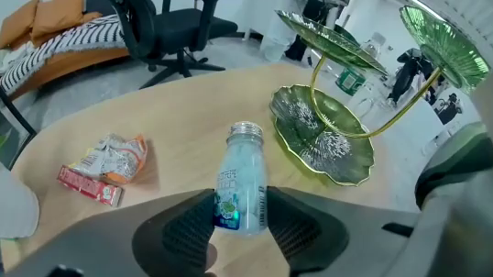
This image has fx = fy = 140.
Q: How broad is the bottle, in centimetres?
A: approx. 3.6 centimeters
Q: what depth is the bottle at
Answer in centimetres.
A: approx. 8.9 centimeters
